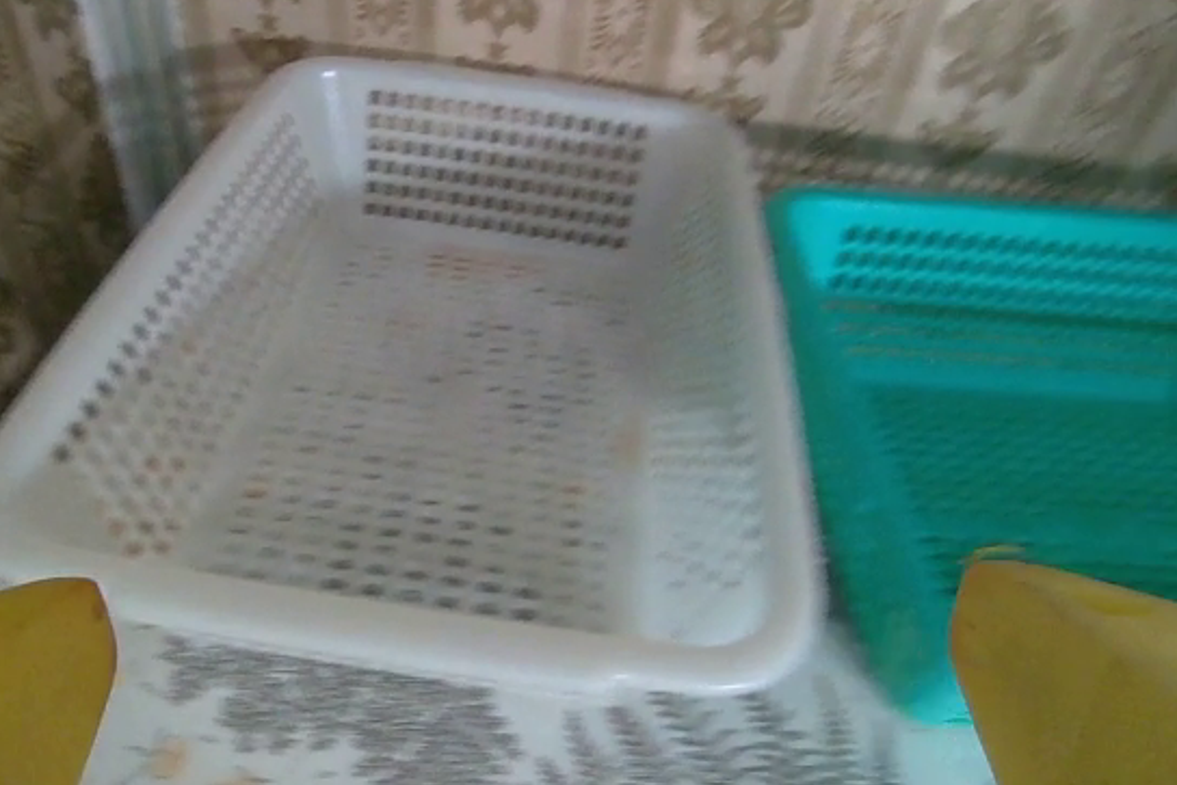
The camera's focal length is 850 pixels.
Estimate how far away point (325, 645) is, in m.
0.233
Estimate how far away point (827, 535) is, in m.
0.360
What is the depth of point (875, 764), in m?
0.317
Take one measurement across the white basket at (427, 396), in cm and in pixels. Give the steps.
Real span ≈ 26.8 cm
Edges: (72, 326), (796, 415)
Apparent span = sqrt((796 - 72)^2 + (415 - 326)^2) = 729 px
